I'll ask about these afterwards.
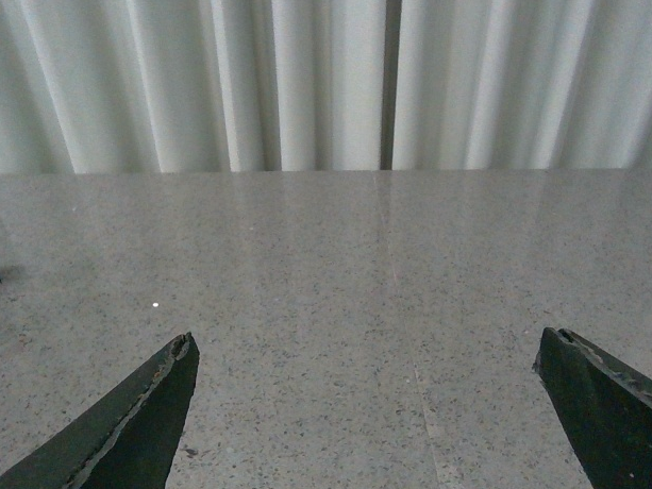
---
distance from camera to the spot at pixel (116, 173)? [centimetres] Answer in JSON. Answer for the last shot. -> {"value_cm": 72.0}
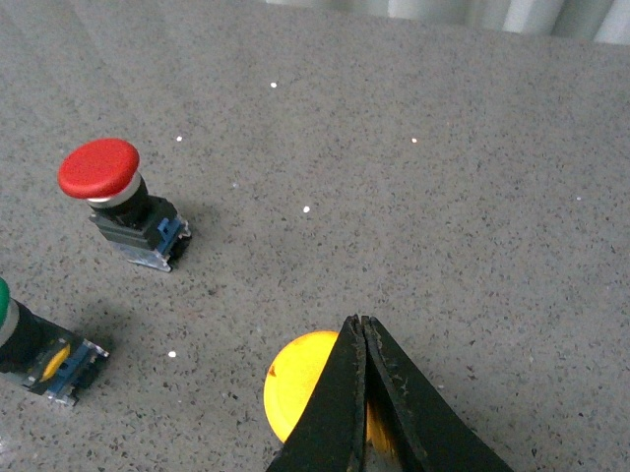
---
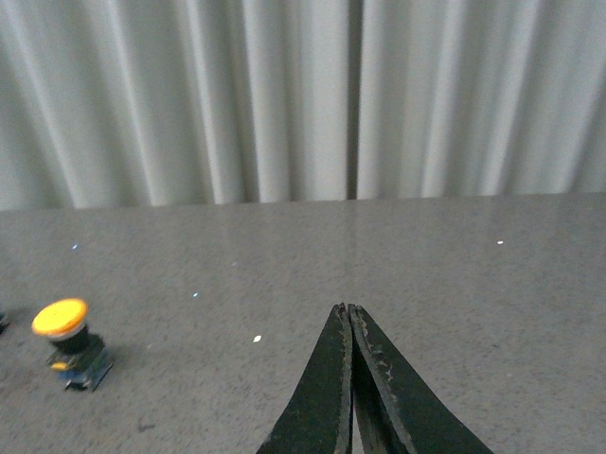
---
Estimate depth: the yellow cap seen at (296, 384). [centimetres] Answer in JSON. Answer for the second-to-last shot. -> {"value_cm": 12.2}
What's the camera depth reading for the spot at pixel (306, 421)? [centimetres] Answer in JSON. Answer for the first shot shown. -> {"value_cm": 26.7}
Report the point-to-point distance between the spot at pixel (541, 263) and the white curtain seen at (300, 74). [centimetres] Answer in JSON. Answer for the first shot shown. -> {"value_cm": 42.1}
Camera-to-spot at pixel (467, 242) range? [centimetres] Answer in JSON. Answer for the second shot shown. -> {"value_cm": 23.6}
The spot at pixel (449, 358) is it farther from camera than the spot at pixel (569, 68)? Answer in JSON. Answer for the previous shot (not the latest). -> {"value": false}
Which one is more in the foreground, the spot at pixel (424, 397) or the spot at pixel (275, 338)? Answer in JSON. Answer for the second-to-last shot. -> {"value": "spot at pixel (424, 397)"}
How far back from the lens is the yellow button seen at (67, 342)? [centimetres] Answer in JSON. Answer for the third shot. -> {"value_cm": 30.3}
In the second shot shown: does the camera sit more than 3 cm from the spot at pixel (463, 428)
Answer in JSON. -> {"value": true}
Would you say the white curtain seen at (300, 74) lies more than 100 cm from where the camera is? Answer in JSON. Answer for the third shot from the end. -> {"value": false}
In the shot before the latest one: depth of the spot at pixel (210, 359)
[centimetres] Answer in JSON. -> {"value_cm": 20.7}
